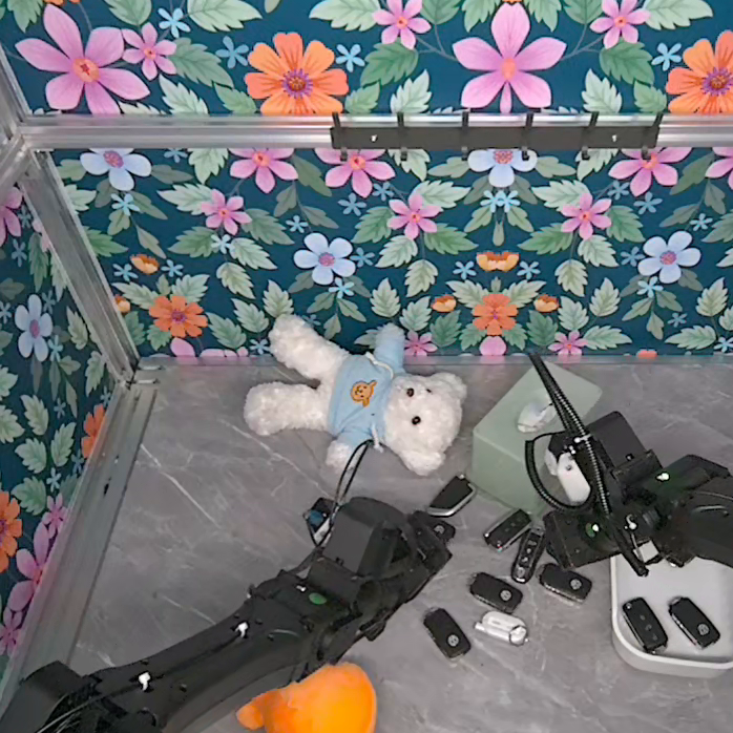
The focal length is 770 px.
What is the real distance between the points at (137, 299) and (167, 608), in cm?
48.4
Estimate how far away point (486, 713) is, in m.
0.877
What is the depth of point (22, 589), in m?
1.004
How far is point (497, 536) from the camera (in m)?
1.007
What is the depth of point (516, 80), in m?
0.916
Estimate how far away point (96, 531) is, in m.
1.067
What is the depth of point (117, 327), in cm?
119.4
